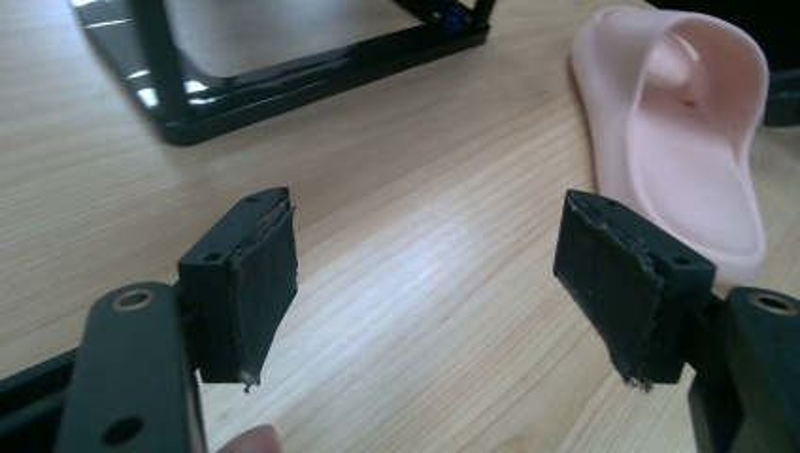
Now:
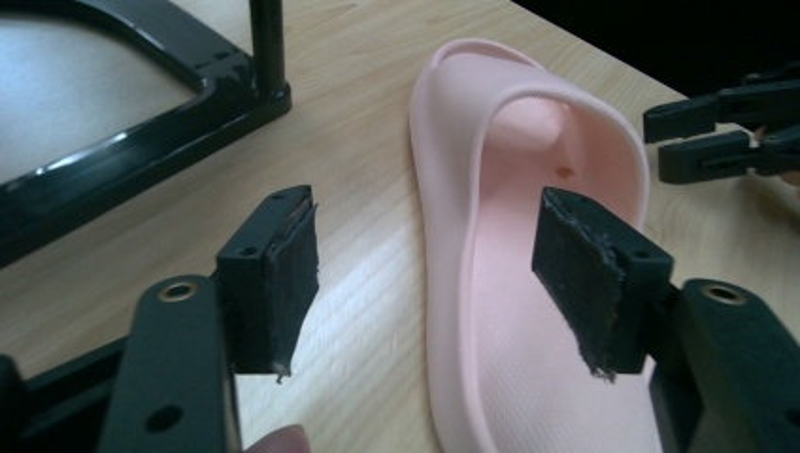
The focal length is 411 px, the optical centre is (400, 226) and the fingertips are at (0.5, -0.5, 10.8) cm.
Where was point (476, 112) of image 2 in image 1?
[642, 39]
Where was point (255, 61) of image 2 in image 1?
[475, 7]
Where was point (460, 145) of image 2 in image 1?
[627, 64]
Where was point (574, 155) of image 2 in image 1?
[699, 91]
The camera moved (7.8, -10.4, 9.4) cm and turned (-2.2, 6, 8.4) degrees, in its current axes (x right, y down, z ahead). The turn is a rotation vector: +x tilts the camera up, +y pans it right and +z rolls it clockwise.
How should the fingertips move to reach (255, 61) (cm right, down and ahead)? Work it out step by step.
Same point in image 1: (475, 7)
Lens distortion: small
Without the rotation = (475, 7) rotated by (2.2, -6, -8.4) degrees = (398, -17)
Parallax in x = 398 - 255 = 143 px
Pixels from centre = 398 - 400 = -2 px
Depth = (focal length * move right - pixels from centre * move ahead) / parallax = (411 * 7.8 - (-2) * 9.4) / 143 = (3205.8 - (-18.8)) / 143 = 3224.6 / 143 = 22.5 cm
Right of the camera = (x - centre x) * depth / focal length = (255 - 400) * 22.5 / 411 = -7.9 cm
Down from the camera = (y - centre y) * depth / focal length = (61 - 226) * 22.5 / 411 = -9.0 cm
Offset = (right, down, depth) - fingertips = (-7.9, -9.0, 22.5) - (0.5, -0.5, 10.8) = (-8.4, -8.5, 11.7) cm
Would the fingertips close on that exact spot? no
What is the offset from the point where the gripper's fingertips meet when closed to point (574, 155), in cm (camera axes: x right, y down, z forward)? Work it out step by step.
Same point in image 1: (699, 91)
Lens distortion: small
Without the rotation = (699, 91) rotated by (2.2, -6, -8.4) degrees = (619, 45)
Parallax in y = 45 - 155 = -110 px
Pixels from centre = 45 - 226 = -181 px
Depth = (focal length * move down - pixels from centre * move ahead) / parallax = (411 * (-10.4) - (-181) * 9.4) / (-110) = (-4274.4 - (-1701.4)) / (-110) = -2573 / (-110) = 23.4 cm
Right of the camera = (x - centre x) * depth / focal length = (574 - 400) * 23.4 / 411 = 9.9 cm
Down from the camera = (y - centre y) * depth / focal length = (155 - 226) * 23.4 / 411 = -4.0 cm
Offset = (right, down, depth) - fingertips = (9.9, -4.0, 23.4) - (0.5, -0.5, 10.8) = (9.4, -3.5, 12.6) cm
Would the fingertips close on that exact spot? no
